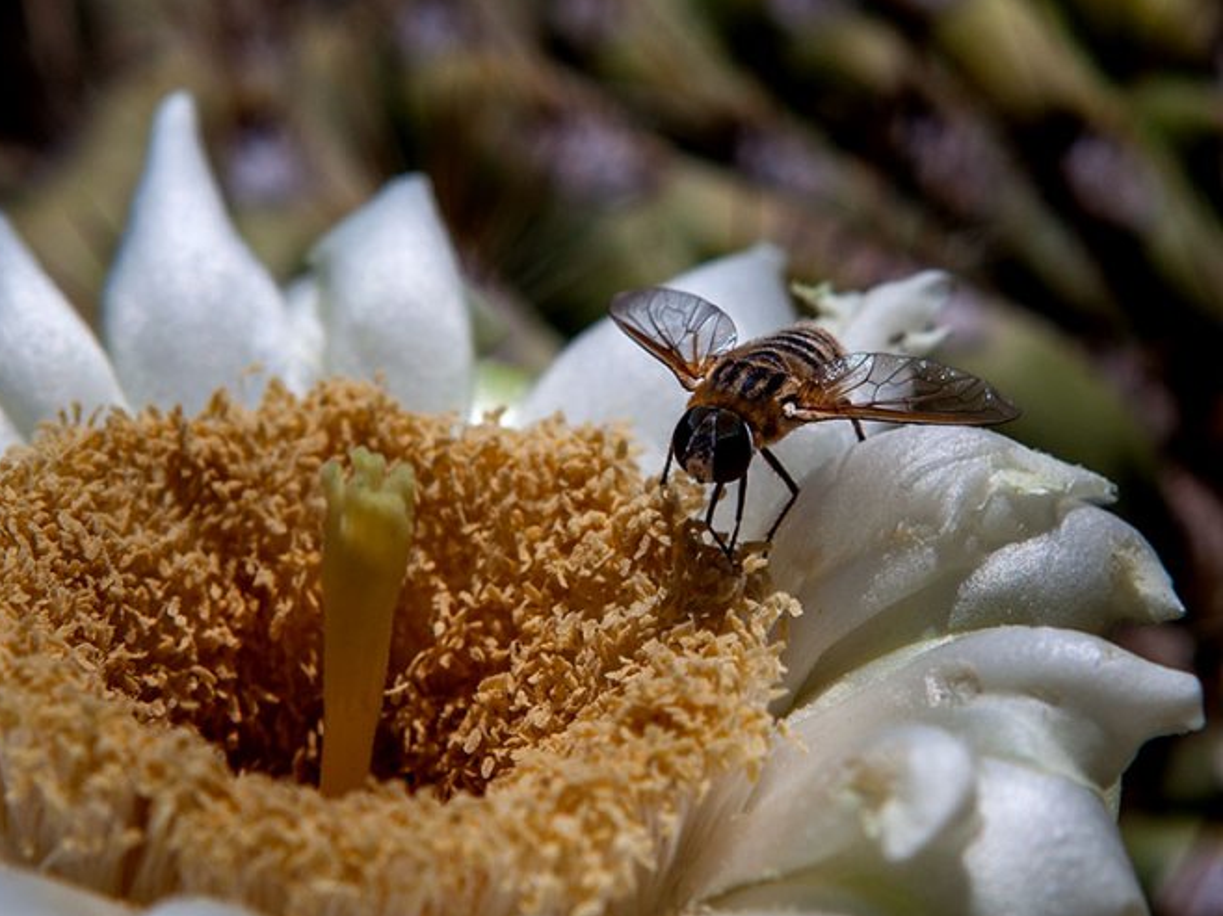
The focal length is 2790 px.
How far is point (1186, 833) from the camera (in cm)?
19.0
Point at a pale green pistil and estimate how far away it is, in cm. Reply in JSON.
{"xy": [361, 604], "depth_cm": 15.9}
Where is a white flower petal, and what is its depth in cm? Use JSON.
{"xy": [1017, 701], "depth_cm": 14.4}
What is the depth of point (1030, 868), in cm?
13.7
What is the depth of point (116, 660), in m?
0.16
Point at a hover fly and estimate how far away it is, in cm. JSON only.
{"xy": [781, 389], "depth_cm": 15.8}
